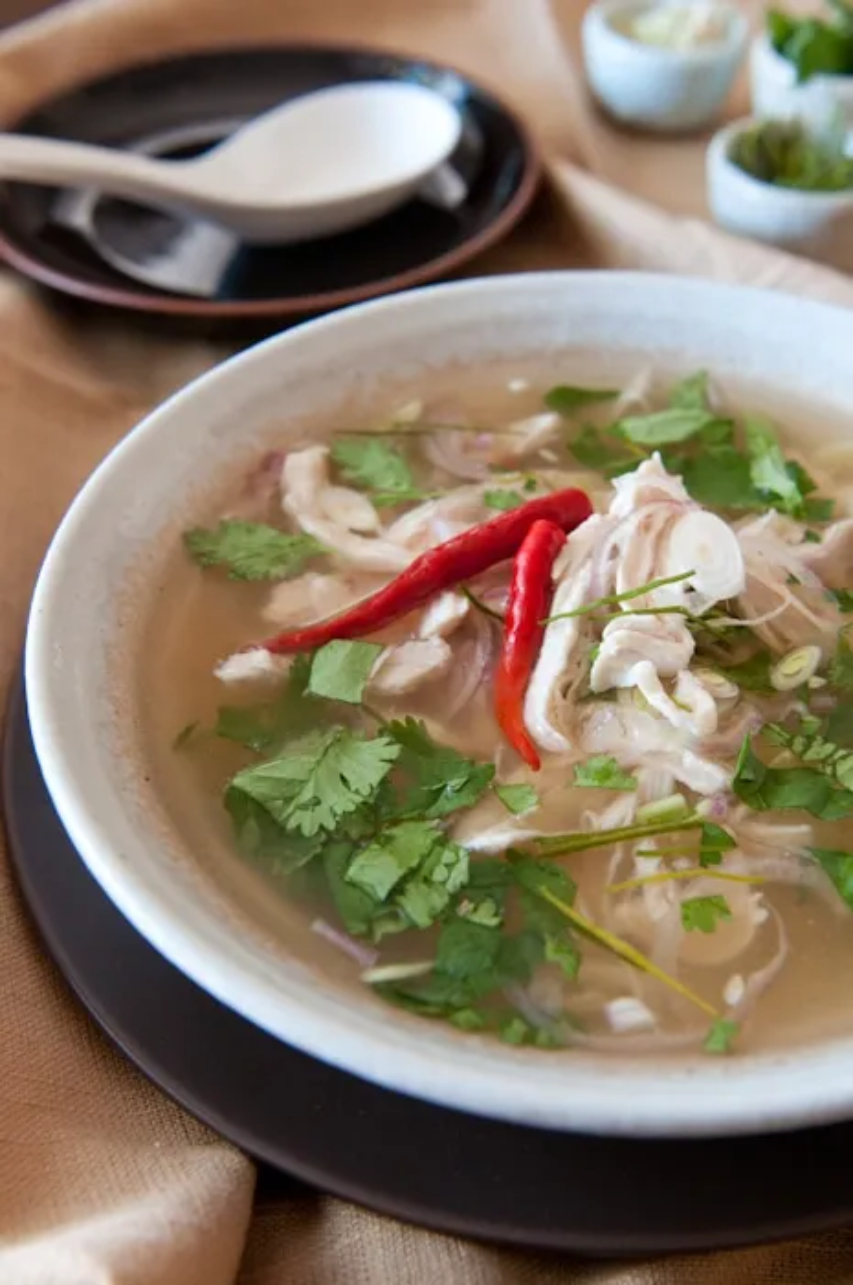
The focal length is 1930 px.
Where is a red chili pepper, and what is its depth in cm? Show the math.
Pixel: (439, 569)
Endpoints: (270, 650), (586, 496)
Size in the image = sqrt((586 - 270)^2 + (650 - 496)^2) = 352 px
Physical size ≈ 6.7 cm
Distance = focal length * physical size / size in the image = 1930 * 6.7 / 352 = 36.7 cm
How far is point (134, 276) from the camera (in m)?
0.456
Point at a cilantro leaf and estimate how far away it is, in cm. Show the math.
Pixel: (318, 779)
Endpoints: (230, 804), (398, 753)
Size in the image = sqrt((398 - 230)^2 + (804 - 753)^2) = 176 px
Physical size ≈ 3.0 cm
Distance = focal length * physical size / size in the image = 1930 * 3.0 / 176 = 32.9 cm
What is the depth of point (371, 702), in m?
0.356
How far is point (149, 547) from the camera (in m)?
0.373
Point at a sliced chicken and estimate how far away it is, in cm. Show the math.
Pixel: (562, 648)
Endpoints: (543, 748), (589, 518)
Size in the image = sqrt((589 - 543)^2 + (748 - 518)^2) = 235 px
Physical size ≈ 4.2 cm
Distance = focal length * physical size / size in the image = 1930 * 4.2 / 235 = 34.5 cm
